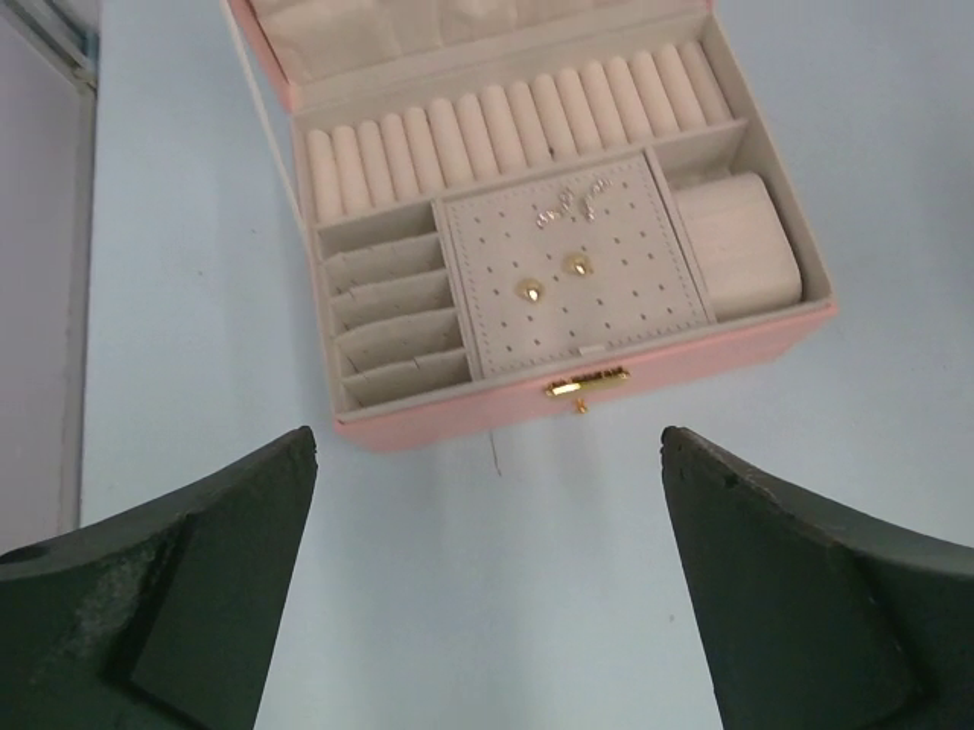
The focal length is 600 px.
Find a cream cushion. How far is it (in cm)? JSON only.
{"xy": [738, 245], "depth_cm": 27.0}
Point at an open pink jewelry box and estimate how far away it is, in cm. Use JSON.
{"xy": [443, 418], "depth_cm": 28.2}
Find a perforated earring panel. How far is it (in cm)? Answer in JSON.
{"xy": [609, 304], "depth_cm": 26.8}
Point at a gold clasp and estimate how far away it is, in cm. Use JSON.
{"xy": [579, 390], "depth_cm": 26.5}
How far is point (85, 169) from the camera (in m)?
0.44
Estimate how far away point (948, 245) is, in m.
0.34
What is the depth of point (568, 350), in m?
0.26
